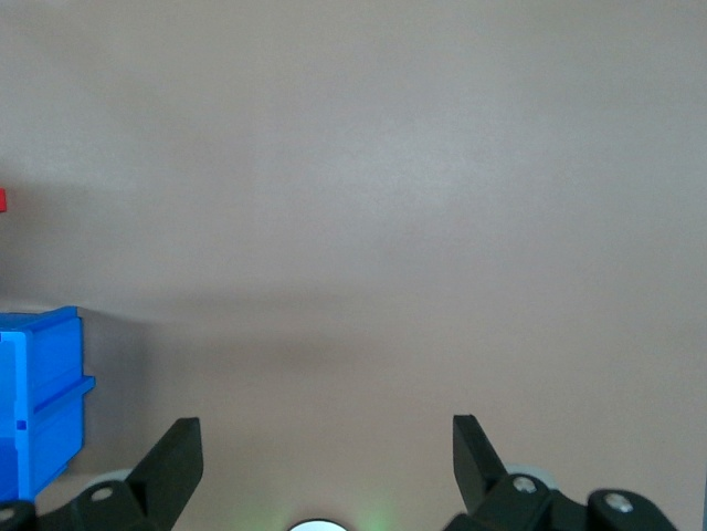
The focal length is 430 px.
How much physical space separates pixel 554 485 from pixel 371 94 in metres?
0.721

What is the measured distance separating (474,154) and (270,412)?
1.752 ft

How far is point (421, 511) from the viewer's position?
2.416 feet

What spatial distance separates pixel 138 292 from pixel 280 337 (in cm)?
23.9

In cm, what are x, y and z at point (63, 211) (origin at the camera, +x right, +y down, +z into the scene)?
(-46.4, -8.8, 67.1)

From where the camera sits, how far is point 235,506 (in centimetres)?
73.2

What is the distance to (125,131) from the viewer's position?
2.159 ft

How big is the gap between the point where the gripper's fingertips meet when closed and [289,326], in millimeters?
543

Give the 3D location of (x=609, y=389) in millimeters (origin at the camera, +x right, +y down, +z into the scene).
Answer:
(426, 207, 714)

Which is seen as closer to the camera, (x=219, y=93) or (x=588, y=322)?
(x=219, y=93)

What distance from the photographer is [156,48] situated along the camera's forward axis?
64.4 cm

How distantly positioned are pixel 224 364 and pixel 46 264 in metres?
0.326

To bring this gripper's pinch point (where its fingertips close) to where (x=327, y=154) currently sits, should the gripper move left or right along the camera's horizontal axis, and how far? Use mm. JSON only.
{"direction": "left", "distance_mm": 34}

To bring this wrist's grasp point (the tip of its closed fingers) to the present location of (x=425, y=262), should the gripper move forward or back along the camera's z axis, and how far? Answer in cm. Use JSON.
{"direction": "forward", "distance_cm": 52.3}

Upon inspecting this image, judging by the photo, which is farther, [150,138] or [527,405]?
[527,405]

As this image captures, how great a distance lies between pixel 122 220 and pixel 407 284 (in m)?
0.465

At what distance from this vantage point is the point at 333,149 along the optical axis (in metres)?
0.664

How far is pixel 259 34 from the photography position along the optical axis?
0.643 metres

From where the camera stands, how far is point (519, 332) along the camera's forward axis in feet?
2.301

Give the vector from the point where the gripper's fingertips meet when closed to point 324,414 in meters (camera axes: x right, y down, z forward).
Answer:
(-0.043, 0.186, 0.550)

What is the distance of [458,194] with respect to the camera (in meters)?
0.675

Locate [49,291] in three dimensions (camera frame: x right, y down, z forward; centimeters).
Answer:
(-49.7, 3.9, 68.5)

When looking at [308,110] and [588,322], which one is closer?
[308,110]

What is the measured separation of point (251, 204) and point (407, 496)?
21.96 inches

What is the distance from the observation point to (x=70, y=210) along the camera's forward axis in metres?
0.671
